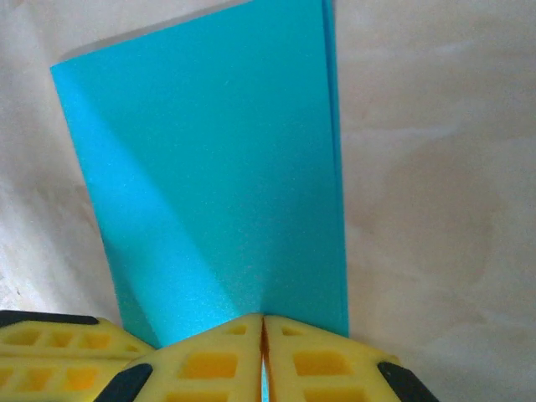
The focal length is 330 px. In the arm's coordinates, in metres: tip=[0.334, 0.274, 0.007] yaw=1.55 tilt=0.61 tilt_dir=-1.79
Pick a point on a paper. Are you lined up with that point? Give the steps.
Paper: pixel (219, 167)
Spot straight below the gripper: (270, 329)
Error right in the image ~ -0.014 m
Error up in the image ~ 0.046 m
Image right, in the arm's axes = (cos(yaw), sin(yaw)) = (cos(1.55), sin(1.55)) = (0.021, 1.000)
Image up, in the arm's axes = (-sin(yaw), cos(yaw)) = (-1.000, 0.021)
Move = error right * image right + error up * image up = -0.014 * (0.021, 1.000) + 0.046 * (-1.000, 0.021) = (-0.046, -0.013) m
Target = tip + move = (0.334, 0.274) + (-0.046, -0.013) = (0.288, 0.261) m
Distance to move = sqrt((-0.046)**2 + (-0.013)**2) = 0.048 m
Lined up (within 0.02 m)? 0.048 >= 0.02, so no
